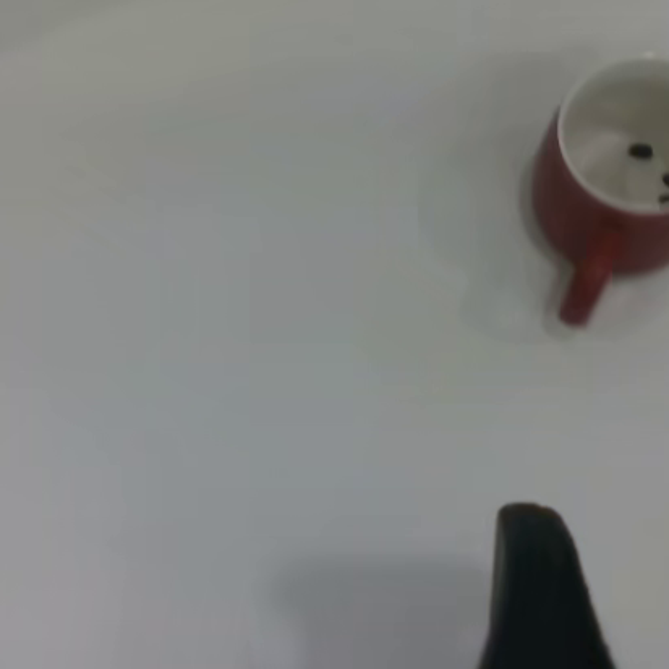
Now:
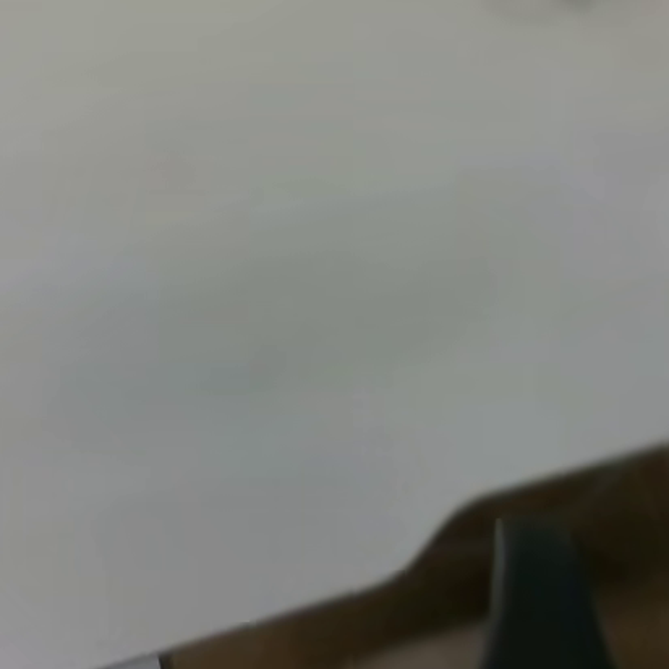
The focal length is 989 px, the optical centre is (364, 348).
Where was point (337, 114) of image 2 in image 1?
[646, 396]
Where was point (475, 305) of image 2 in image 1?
out of view
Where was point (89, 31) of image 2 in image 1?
[422, 249]
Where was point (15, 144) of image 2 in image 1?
[331, 351]
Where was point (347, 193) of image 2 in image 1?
[637, 484]
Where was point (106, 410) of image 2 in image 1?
[361, 644]
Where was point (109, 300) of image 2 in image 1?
[385, 533]
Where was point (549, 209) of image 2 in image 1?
out of view
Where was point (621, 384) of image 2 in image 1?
out of view
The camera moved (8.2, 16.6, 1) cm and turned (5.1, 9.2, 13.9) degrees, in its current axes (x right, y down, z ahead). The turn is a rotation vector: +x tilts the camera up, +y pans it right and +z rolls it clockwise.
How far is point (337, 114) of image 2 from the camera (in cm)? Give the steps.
Same point in image 1: (646, 396)
Lens distortion: small
With the camera's turn undone = (646, 396) rotated by (-5.1, -9.2, -13.9) degrees = (496, 432)
Shift in y = 432 - 114 = 318 px
Pixels from centre = 432 - 348 = 84 px
Depth = (focal length · move down - pixels from centre · move ahead) / shift = (989 · 16.6 - 84 · 1) / 318 = (16417.4 - 84) / 318 = 16333.4 / 318 = 51.4 cm
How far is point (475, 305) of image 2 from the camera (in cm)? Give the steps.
Same point in image 1: out of view, so can't triangulate
Depth ≈ 47.9 cm
